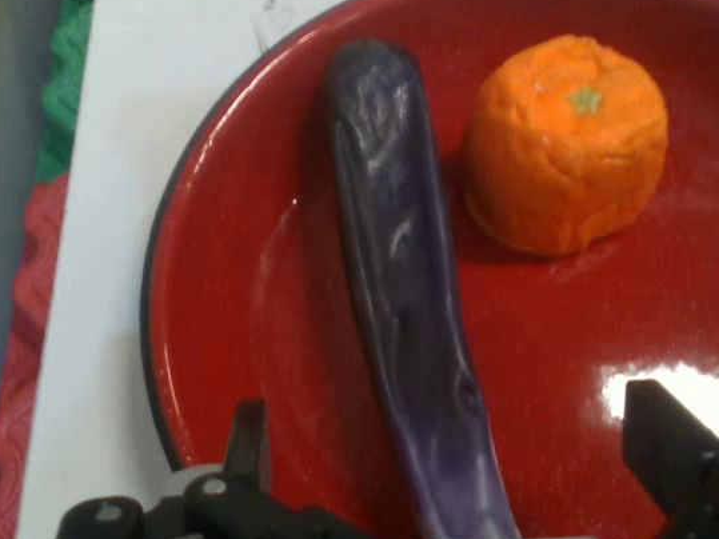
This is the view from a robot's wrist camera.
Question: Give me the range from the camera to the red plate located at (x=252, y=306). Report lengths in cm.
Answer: 27.0 centimetres.

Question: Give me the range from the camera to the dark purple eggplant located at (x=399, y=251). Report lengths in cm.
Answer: 24.0 centimetres.

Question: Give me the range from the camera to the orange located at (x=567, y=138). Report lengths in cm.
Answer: 23.1 centimetres.

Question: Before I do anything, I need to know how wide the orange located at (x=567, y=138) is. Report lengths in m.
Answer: 0.060 metres.

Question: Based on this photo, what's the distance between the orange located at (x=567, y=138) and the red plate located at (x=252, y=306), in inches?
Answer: 4.4 inches.

